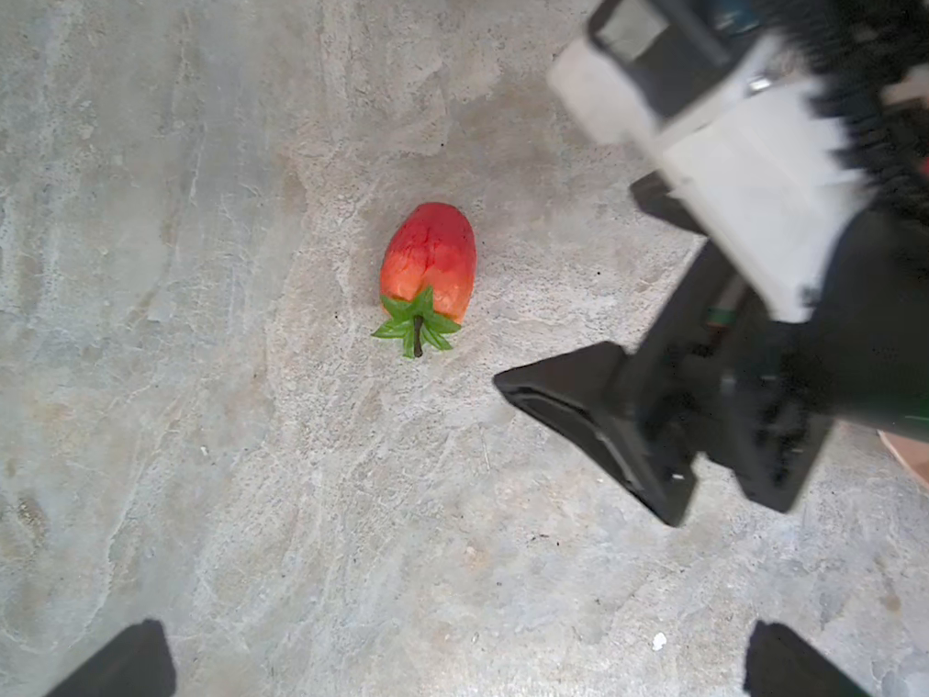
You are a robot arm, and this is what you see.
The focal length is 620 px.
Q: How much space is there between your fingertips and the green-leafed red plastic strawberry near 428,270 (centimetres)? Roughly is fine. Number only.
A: 23
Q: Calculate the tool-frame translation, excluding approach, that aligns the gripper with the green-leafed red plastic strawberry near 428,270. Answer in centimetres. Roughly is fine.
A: 1 to the left and 5 down
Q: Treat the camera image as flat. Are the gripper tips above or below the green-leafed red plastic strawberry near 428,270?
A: below
